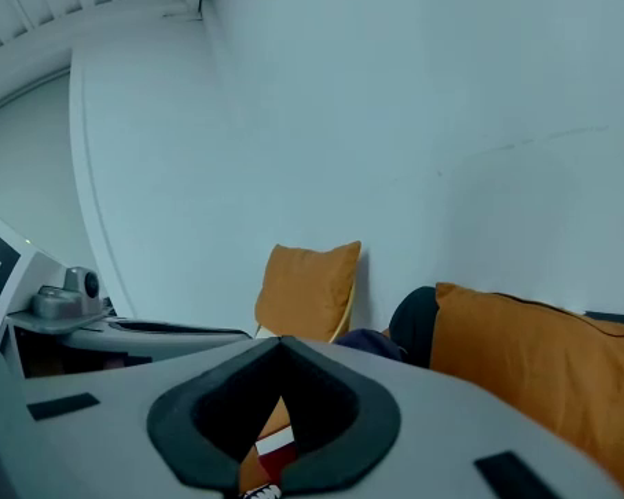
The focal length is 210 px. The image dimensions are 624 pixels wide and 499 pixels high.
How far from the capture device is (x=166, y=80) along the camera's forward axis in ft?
2.754

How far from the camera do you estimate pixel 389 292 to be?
646 mm

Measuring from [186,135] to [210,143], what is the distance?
0.155 meters

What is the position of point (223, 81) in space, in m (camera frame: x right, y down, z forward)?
(-0.514, -1.029, 0.966)

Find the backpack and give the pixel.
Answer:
(382, 337)

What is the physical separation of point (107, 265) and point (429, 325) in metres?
1.431

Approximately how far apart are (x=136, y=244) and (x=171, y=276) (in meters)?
0.266

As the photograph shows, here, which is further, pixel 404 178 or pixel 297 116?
pixel 297 116

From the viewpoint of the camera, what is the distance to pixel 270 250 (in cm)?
117.3

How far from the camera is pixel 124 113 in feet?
2.490

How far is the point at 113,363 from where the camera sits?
0.221 ft

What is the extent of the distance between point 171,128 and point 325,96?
0.936m

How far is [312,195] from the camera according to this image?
749 mm

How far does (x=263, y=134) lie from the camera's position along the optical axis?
848mm

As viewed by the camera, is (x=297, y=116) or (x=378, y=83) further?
(x=297, y=116)

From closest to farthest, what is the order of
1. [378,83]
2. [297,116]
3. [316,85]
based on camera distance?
[378,83]
[316,85]
[297,116]

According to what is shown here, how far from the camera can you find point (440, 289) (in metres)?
0.364

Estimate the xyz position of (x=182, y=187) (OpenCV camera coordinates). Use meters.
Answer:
(-0.703, -0.336, 0.964)
